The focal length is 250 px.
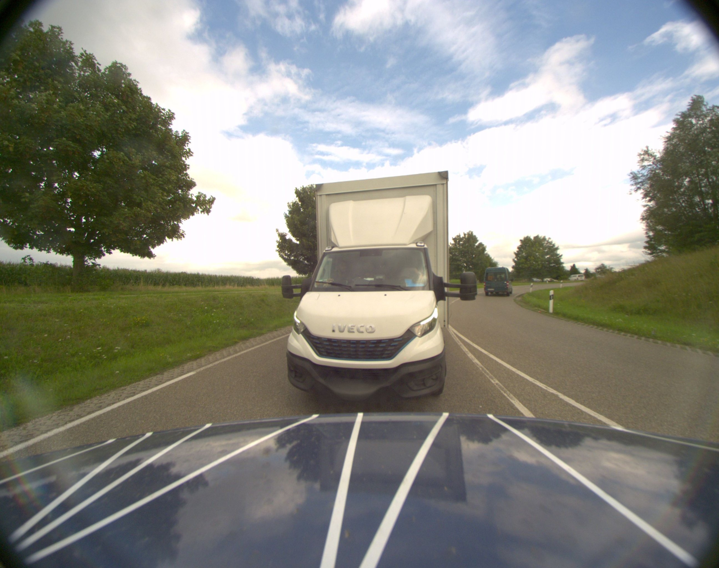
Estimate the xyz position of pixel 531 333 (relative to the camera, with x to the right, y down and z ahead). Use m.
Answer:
(5.45, 1.48, 8.08)

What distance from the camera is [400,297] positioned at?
308 cm

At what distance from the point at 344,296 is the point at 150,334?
22.1 feet

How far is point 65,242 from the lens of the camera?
11029mm

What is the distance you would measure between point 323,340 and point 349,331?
29 cm

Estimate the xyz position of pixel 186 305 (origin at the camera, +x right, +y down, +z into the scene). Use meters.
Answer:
(-6.04, 0.64, 8.74)

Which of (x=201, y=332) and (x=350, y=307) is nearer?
(x=350, y=307)

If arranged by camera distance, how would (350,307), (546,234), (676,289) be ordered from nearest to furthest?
(350,307)
(676,289)
(546,234)

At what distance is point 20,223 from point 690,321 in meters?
24.6

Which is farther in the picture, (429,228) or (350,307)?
(429,228)

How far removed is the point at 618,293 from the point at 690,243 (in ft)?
25.2

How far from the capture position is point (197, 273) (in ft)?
89.7

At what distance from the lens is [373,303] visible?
9.78 ft

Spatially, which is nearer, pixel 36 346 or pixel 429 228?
pixel 429 228

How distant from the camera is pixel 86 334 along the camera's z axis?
19.3 feet

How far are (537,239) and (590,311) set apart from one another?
174ft

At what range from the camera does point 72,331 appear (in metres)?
5.77

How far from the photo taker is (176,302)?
8.66 meters

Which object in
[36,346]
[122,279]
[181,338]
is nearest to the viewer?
[36,346]

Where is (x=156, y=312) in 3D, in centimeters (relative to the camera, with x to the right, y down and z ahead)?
(-632, 78, 781)

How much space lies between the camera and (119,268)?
878 inches

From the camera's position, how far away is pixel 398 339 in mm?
2653

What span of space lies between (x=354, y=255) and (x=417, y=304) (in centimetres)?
144
